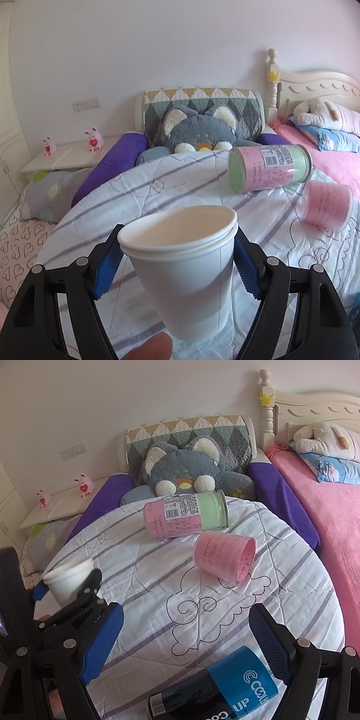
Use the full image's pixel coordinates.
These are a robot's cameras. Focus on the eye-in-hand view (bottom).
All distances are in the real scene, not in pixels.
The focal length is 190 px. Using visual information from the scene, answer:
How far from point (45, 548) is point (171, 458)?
0.91 meters

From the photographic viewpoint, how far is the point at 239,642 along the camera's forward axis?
7.32 inches

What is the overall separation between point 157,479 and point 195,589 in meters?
0.72

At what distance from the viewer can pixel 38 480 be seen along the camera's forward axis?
51.35 inches

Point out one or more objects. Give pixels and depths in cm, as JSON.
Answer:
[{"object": "grey plush toy", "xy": [186, 471], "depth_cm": 81.7}, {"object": "pink cup", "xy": [223, 559], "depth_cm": 22.2}]

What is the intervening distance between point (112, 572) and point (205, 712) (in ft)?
0.83

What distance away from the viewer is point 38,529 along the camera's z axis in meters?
1.04

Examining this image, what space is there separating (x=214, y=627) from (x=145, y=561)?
0.511 ft

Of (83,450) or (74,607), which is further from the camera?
(83,450)

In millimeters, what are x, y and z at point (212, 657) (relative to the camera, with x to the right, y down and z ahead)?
(37, 133, 181)

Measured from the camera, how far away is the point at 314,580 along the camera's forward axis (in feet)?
0.71

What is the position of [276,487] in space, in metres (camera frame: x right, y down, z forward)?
(0.378, -0.216, 0.645)

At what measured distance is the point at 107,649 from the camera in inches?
3.18

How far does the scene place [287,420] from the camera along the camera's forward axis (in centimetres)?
80.5

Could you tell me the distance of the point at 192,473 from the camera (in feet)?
2.68

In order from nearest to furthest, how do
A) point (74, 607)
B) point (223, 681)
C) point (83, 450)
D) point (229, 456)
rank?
point (223, 681) < point (74, 607) < point (229, 456) < point (83, 450)

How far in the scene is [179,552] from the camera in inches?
11.92

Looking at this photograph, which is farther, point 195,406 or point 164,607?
point 195,406
